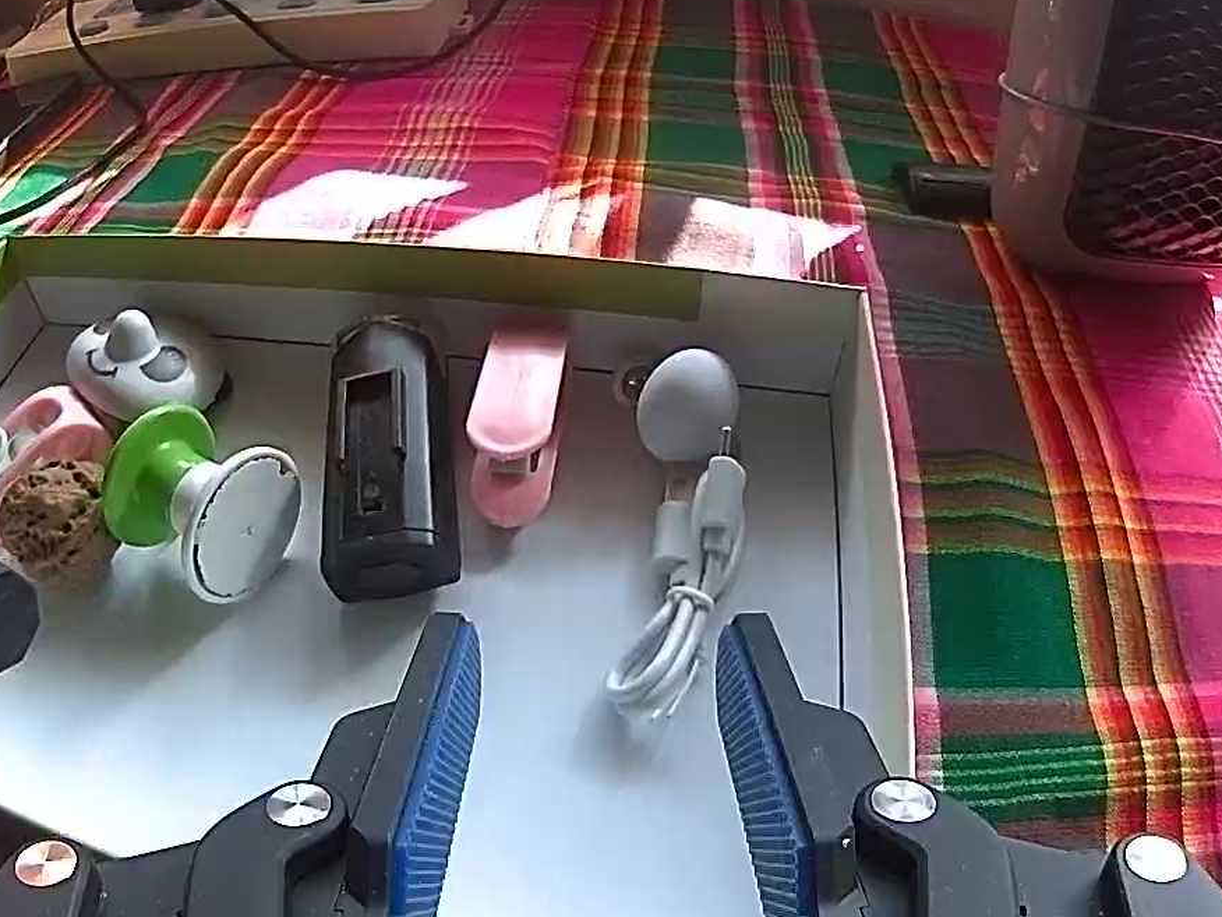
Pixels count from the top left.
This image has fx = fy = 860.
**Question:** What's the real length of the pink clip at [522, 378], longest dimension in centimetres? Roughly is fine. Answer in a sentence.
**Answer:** End to end, the pink clip at [522, 378] spans about 5 cm.

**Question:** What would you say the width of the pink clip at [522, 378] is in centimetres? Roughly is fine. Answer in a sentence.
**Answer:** The width across the pink clip at [522, 378] works out to 2 cm.

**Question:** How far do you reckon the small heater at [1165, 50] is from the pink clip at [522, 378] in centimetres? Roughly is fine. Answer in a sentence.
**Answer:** The Euclidean distance from the small heater at [1165, 50] to the pink clip at [522, 378] measures 20 cm.

